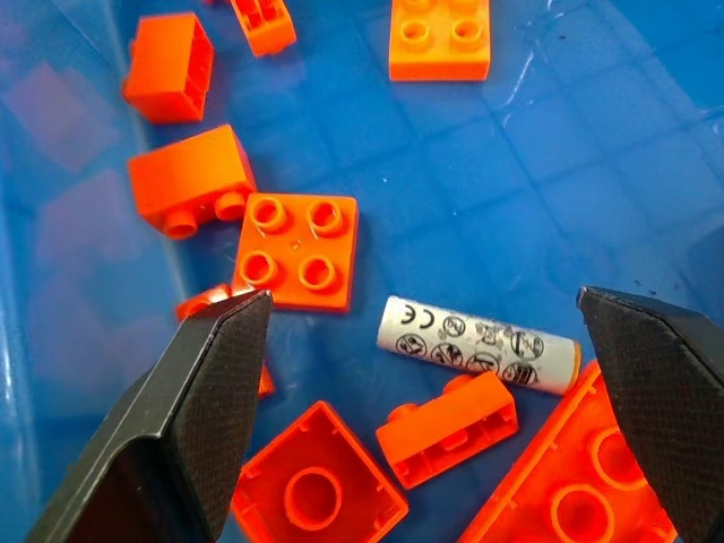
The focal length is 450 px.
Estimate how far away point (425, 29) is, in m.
0.15
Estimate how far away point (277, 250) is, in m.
0.12
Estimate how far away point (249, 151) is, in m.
0.15
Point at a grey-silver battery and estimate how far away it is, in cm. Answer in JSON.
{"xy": [475, 345], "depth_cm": 11.4}
